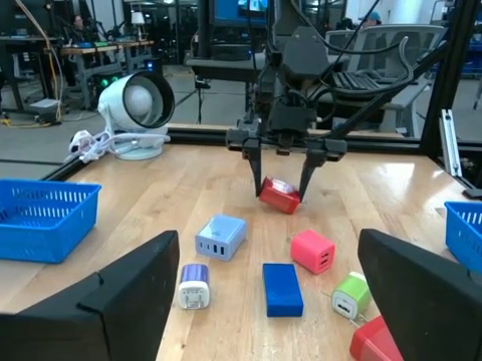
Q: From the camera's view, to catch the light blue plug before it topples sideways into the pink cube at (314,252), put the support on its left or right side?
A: Right
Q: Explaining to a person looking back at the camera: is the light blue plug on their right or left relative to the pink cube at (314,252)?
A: Right
